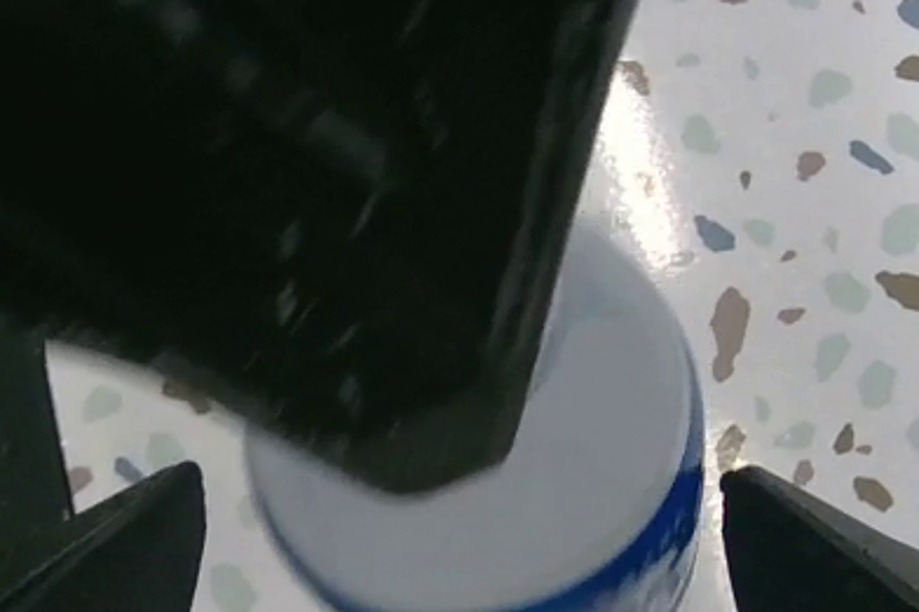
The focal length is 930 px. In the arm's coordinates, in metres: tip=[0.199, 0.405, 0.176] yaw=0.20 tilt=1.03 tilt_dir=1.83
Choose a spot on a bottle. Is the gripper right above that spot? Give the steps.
Bottle: at (531, 580)
Spot straight below the gripper: (460, 488)
Gap right in the image ~ 0.012 m
Gap up in the image ~ -0.011 m
Image right, in the arm's axes = (cos(yaw), sin(yaw)) = (cos(0.20), sin(0.20)) = (0.980, 0.199)
Image up, in the arm's axes = (-sin(yaw), cos(yaw)) = (-0.199, 0.980)
Move = gap right * image right + gap up * image up = 0.012 * (0.980, 0.199) + (-0.011) * (-0.199, 0.980) = (0.014, -0.008) m
Target = tip + move = (0.199, 0.405) + (0.014, -0.008) = (0.213, 0.397) m
Length of the move = sqrt(0.014**2 + (-0.008)**2) = 0.016 m
Lined up (within 0.02 m)? 0.016 < 0.02, so yes
